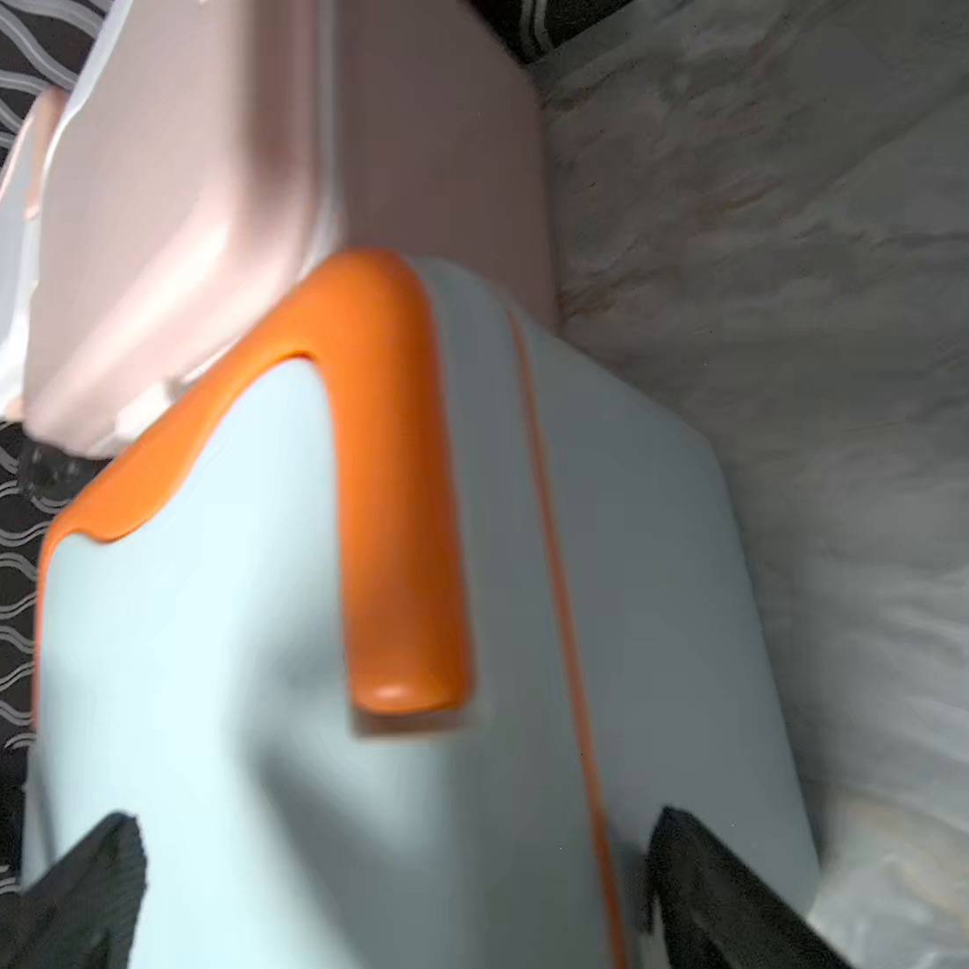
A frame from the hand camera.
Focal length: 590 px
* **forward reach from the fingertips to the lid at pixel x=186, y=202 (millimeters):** 114
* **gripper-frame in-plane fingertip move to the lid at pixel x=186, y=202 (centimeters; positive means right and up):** [-6, 9]
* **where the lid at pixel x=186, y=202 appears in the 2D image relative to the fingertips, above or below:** above
